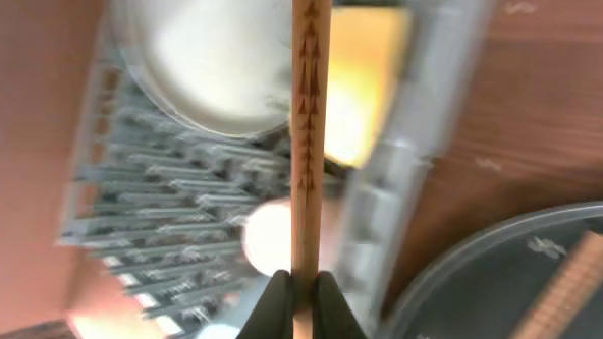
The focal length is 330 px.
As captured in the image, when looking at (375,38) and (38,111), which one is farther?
(38,111)

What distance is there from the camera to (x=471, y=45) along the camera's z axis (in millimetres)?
272

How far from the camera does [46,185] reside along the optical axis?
67.0 centimetres

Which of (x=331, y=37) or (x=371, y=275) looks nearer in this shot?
(x=331, y=37)

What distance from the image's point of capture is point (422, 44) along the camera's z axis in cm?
23.0

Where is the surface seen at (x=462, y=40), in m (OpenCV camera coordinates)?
(0.129, -0.104, 0.261)

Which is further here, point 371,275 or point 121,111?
point 121,111

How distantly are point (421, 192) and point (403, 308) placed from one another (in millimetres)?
97

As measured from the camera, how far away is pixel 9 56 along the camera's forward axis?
1.887 feet

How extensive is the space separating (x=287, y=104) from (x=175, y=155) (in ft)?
0.835

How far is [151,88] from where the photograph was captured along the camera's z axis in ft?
0.837

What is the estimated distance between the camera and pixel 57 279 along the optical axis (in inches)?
28.97

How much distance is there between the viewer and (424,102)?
0.786 ft

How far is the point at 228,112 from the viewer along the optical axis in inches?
12.09

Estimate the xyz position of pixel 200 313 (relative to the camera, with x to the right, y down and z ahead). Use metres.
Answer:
(-0.129, 0.182, 0.420)

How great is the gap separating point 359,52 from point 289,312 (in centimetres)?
16.3

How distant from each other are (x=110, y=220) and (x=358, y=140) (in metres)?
0.518
